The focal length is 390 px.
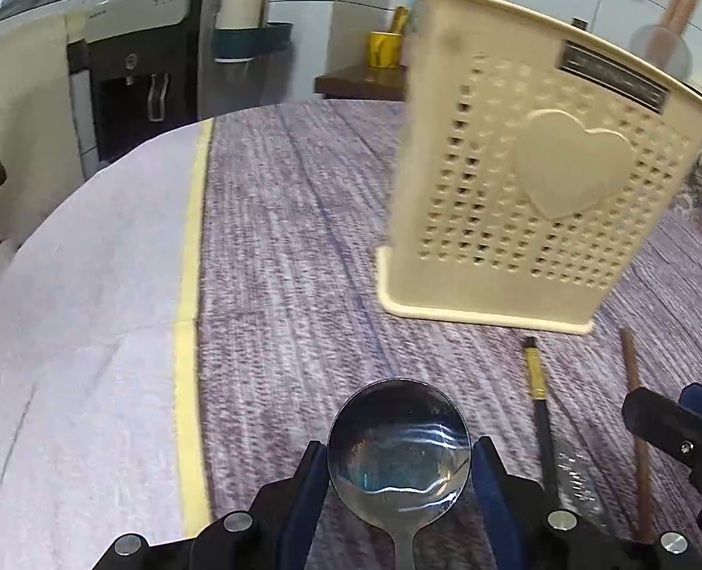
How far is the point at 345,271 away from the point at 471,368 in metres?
0.091

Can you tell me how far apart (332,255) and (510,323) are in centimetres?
11.1

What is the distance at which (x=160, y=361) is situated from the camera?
0.165 meters

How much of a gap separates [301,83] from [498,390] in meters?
0.875

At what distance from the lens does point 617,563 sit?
0.048 meters

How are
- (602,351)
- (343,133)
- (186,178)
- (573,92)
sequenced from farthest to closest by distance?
(343,133)
(186,178)
(602,351)
(573,92)

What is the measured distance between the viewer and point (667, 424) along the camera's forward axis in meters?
0.095

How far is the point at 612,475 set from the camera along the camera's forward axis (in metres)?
0.131

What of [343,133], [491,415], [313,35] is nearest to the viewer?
[491,415]

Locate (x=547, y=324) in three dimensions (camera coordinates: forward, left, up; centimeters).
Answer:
(19.9, -11.0, -2.0)

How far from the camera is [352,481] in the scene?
105mm

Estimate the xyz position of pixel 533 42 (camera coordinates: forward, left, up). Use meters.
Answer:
(0.107, -0.059, 0.089)

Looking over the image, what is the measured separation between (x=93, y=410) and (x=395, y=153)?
0.343 m

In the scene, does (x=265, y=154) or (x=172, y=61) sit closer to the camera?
(x=265, y=154)

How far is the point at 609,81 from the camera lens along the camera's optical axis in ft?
0.361

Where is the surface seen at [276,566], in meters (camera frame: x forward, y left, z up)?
(0.060, 0.016, -0.053)

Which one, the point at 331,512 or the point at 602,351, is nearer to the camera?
the point at 331,512

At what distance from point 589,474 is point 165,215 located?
30.5 centimetres

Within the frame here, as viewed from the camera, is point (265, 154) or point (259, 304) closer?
point (259, 304)

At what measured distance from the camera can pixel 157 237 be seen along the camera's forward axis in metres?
0.241

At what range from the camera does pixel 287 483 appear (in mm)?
87

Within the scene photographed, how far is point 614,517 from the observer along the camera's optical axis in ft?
0.377

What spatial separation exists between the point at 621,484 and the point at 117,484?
0.218 meters
